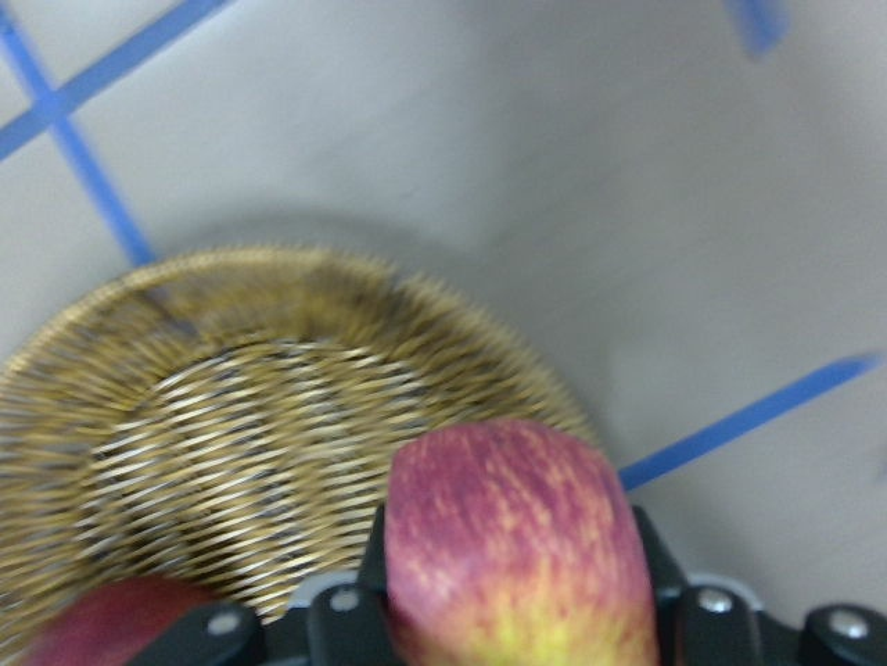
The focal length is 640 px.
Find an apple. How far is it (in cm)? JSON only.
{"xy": [516, 562], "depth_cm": 10.6}
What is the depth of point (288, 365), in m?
0.244
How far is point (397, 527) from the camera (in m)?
0.120
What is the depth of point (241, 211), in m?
0.244
